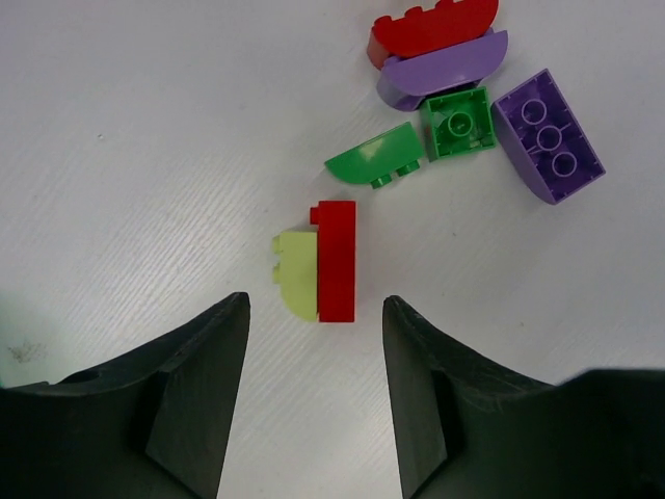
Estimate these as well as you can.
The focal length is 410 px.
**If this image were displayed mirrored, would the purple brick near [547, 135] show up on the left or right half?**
left

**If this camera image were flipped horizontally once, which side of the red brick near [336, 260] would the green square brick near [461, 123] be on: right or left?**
left

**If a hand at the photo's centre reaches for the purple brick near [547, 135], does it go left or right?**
right

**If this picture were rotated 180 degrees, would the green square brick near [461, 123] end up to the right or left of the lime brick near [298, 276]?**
left

